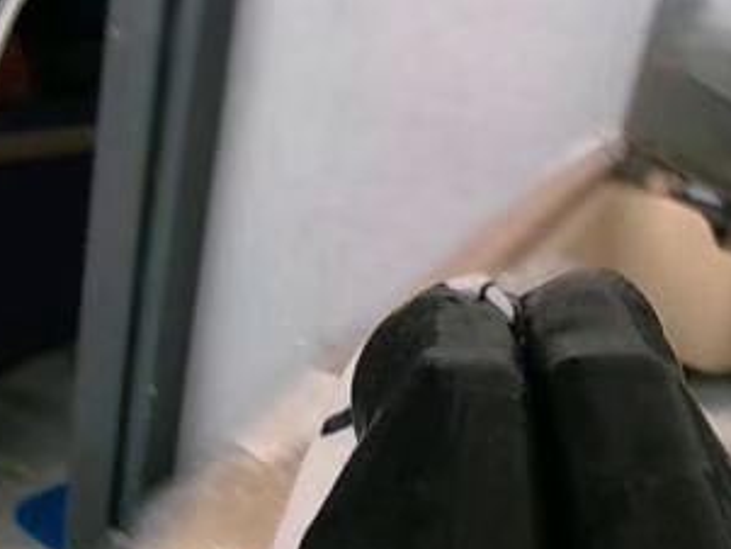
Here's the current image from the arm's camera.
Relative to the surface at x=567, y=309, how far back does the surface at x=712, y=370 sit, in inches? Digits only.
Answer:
12.8
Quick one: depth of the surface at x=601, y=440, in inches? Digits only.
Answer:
2.7
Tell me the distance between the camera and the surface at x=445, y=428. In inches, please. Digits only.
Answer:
2.6
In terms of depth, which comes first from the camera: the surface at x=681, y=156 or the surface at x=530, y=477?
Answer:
surface at x=530, y=477
